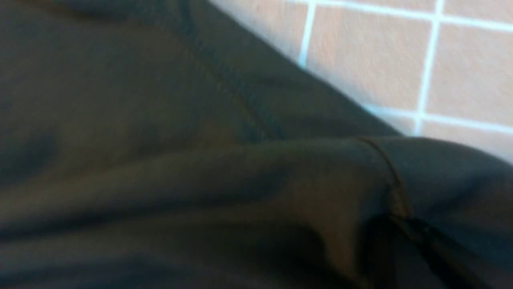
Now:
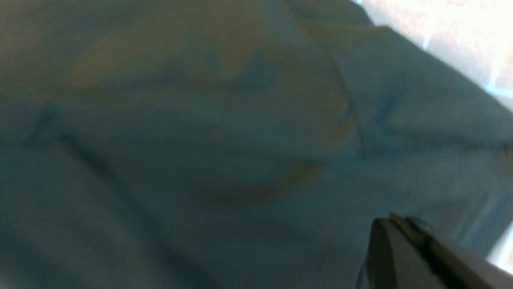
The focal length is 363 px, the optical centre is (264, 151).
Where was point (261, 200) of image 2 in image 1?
out of view
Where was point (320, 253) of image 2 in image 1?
out of view
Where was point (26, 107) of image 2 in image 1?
out of view
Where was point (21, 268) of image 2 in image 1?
out of view
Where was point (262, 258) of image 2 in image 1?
out of view
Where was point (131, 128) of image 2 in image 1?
out of view
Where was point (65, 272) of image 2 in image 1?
out of view
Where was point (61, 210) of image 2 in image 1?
out of view
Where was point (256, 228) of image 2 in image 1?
out of view
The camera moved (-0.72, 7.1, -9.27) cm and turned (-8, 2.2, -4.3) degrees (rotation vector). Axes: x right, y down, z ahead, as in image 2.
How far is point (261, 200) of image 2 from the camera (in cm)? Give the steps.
In image 1: out of view, so can't triangulate
Estimated depth: about 24.9 cm
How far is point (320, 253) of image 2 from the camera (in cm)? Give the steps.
In image 1: out of view, so can't triangulate
Estimated depth: about 25.3 cm
